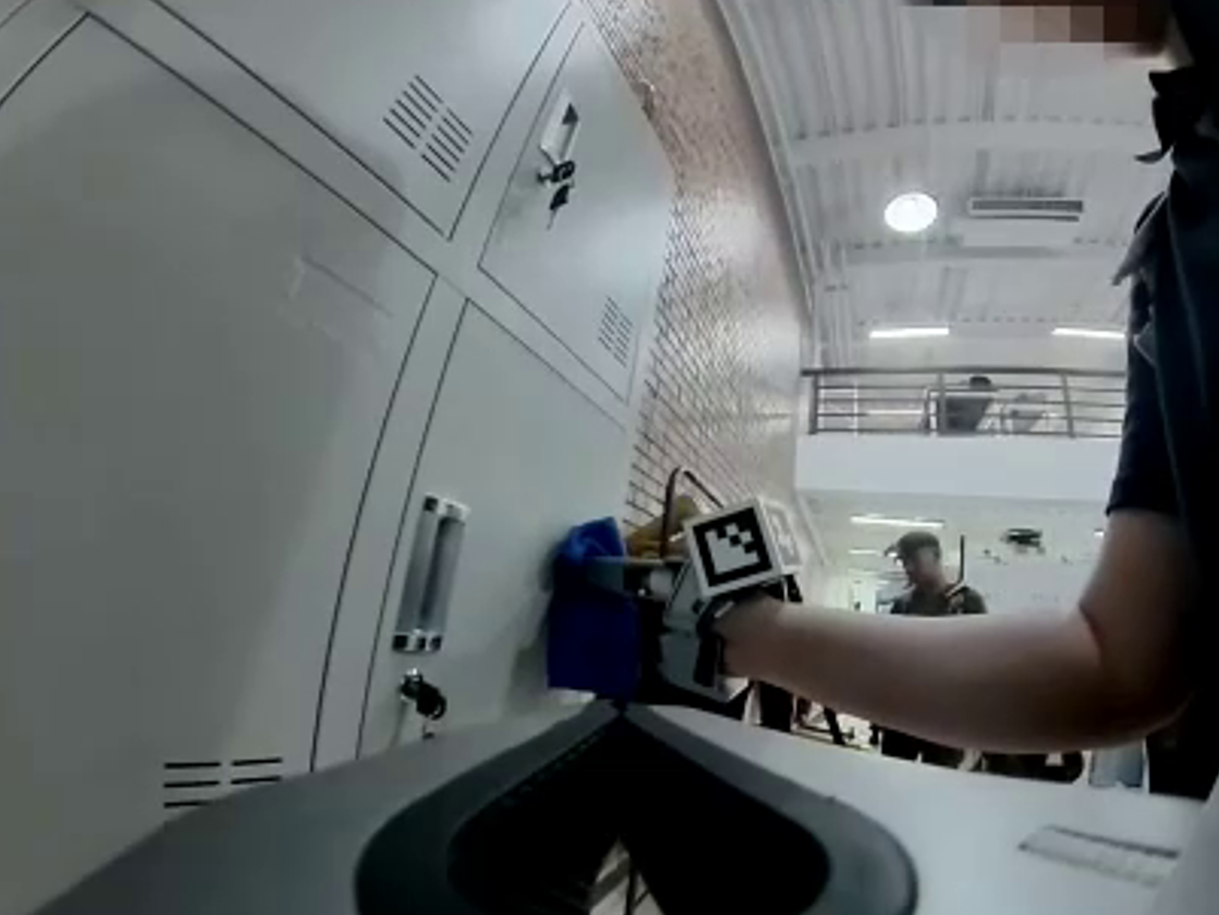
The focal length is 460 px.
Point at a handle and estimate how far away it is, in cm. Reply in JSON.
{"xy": [430, 576], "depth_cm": 29.8}
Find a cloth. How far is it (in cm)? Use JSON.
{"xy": [591, 618], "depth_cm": 43.1}
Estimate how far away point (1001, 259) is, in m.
3.760
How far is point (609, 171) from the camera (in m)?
0.491
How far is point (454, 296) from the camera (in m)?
0.304
